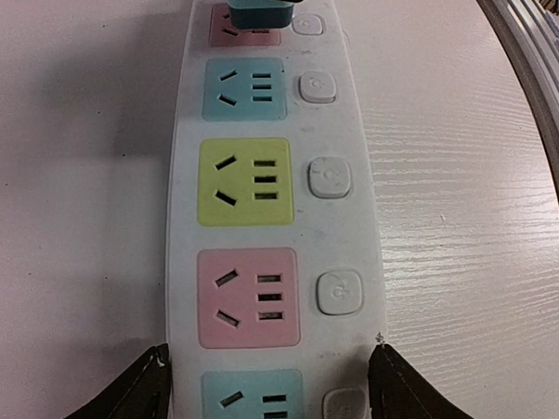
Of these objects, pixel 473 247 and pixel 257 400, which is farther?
pixel 473 247

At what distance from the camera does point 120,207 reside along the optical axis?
5.35 inches

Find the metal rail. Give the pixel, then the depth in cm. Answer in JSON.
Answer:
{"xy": [539, 125], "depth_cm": 17.8}

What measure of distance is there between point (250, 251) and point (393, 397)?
6.4 cm

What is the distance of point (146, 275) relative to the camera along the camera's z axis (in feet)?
0.42

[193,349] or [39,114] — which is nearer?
[193,349]

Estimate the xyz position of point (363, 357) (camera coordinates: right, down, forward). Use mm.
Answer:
(29, 50, 97)

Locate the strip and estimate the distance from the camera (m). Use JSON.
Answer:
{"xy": [358, 237], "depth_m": 0.109}

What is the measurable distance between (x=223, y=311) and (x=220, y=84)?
0.09 m

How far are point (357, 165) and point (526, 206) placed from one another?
0.13 metres

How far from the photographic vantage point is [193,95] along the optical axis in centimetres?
12.0

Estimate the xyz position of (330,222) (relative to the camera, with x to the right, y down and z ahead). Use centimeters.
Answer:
(1.8, 0.5, 10.9)

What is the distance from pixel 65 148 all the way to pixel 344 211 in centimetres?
14.5

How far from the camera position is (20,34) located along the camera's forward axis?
16.3cm

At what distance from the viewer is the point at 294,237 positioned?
0.350ft

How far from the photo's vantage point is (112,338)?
11.9 centimetres

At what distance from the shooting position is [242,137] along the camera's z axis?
4.57 inches

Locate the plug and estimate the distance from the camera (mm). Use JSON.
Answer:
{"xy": [256, 6], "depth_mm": 113}

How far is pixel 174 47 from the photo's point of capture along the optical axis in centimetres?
16.4

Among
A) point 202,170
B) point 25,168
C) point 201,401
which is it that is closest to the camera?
point 201,401
